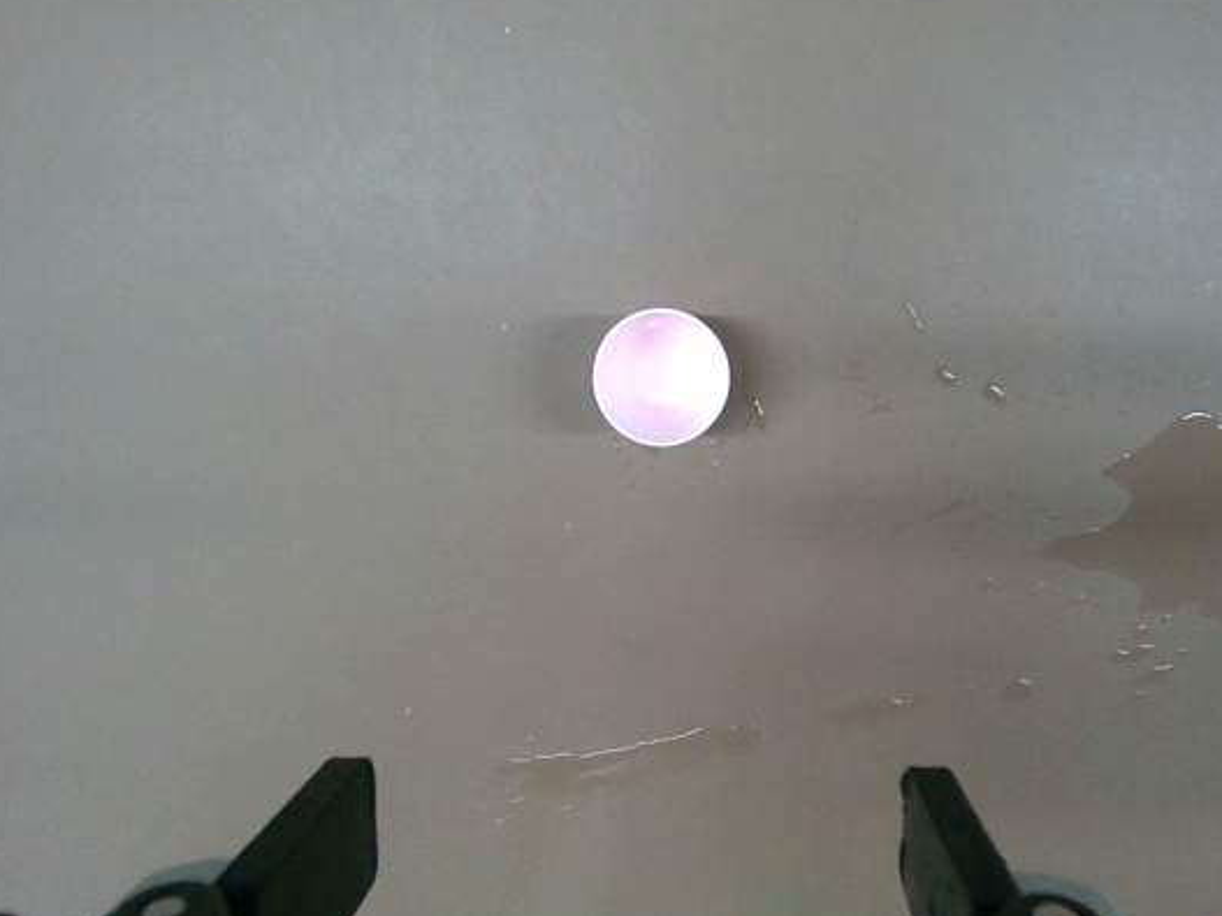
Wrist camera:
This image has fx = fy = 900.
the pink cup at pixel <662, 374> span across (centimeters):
8.3
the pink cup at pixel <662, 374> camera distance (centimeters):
55.9
